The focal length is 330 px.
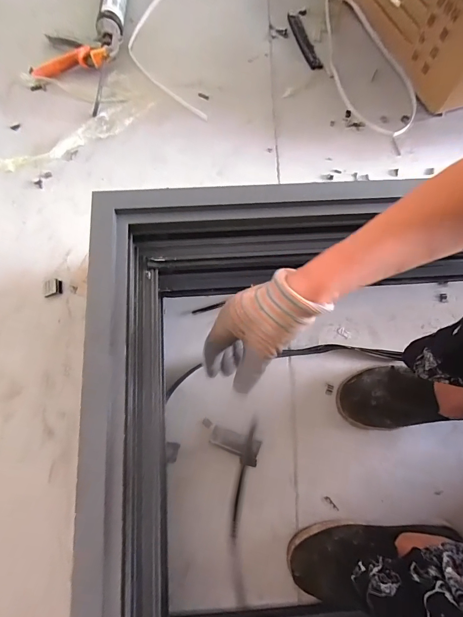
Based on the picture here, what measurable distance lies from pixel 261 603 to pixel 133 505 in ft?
0.852

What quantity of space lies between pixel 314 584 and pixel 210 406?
27.6 cm

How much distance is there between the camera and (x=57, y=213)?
0.644m

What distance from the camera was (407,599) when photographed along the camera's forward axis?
11.02 inches

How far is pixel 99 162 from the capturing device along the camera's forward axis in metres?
0.702

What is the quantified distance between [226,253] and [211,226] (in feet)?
0.191

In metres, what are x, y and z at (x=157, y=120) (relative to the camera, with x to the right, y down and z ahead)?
(-0.152, -0.379, 0.734)

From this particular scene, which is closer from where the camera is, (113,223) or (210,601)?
(113,223)

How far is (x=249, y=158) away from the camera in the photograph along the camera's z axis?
723 millimetres

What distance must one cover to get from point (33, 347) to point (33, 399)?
3.43 inches

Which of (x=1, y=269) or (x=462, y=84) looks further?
(x=462, y=84)

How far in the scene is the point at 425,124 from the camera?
772mm

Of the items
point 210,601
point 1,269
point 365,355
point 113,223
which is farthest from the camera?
point 1,269

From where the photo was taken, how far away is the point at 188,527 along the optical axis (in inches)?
18.28

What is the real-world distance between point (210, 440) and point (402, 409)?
286 millimetres

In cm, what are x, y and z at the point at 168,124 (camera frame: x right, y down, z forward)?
(-12.8, -37.0, 73.4)

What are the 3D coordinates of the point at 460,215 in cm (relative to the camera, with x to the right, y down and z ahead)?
(19.2, -7.6, 28.9)

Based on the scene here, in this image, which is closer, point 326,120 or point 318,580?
point 318,580

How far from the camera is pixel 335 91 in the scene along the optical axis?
789 millimetres

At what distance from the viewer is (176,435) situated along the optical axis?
1.625 feet

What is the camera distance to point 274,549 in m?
0.456

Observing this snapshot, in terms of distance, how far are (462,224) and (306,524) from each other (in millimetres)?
429

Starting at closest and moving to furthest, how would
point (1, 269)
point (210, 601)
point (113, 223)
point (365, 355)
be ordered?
point (113, 223)
point (210, 601)
point (365, 355)
point (1, 269)
